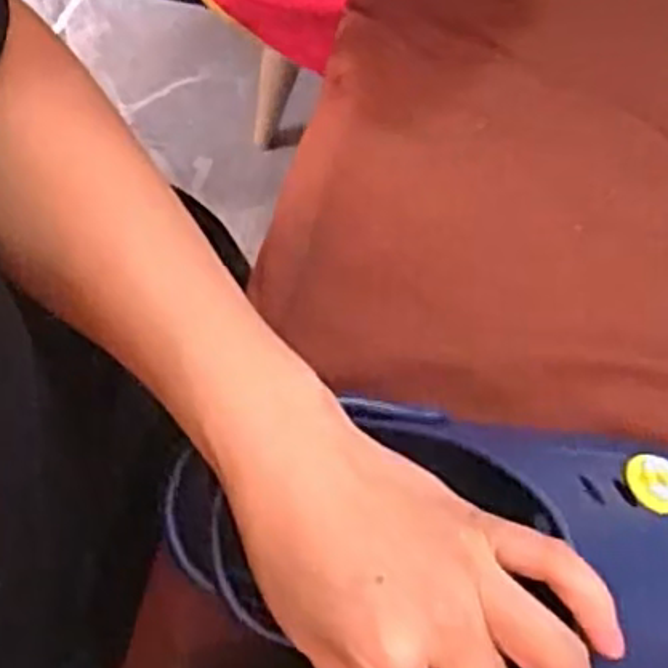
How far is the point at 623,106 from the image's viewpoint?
1.614ft

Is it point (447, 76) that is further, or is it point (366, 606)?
point (447, 76)

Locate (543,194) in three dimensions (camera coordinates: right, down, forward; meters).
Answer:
(0.101, -0.070, 0.479)

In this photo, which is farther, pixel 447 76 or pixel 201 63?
pixel 201 63

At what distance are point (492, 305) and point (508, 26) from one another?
143 mm

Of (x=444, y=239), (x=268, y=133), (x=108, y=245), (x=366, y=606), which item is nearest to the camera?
(x=366, y=606)

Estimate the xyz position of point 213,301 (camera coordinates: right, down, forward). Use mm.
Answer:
(-48, -13, 372)

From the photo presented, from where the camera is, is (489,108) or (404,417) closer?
(404,417)

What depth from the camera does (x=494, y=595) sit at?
346 millimetres

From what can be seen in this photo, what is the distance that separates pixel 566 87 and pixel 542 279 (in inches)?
3.96

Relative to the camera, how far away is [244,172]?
1101 mm

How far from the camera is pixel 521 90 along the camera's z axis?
0.483 metres

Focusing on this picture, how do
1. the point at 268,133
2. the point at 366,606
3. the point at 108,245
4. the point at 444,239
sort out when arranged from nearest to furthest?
the point at 366,606 < the point at 108,245 < the point at 444,239 < the point at 268,133

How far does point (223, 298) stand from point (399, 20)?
0.198m

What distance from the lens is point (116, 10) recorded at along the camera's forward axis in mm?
1060

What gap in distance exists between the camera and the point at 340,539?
0.342m

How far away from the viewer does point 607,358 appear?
0.476 meters

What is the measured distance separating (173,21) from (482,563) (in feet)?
2.900

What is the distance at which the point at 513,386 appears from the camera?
468mm

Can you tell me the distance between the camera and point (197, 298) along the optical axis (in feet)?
1.211

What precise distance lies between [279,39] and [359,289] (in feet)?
1.070

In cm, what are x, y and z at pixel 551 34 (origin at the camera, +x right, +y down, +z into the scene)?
(11.0, -15.4, 48.8)

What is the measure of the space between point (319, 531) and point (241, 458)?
0.038 metres
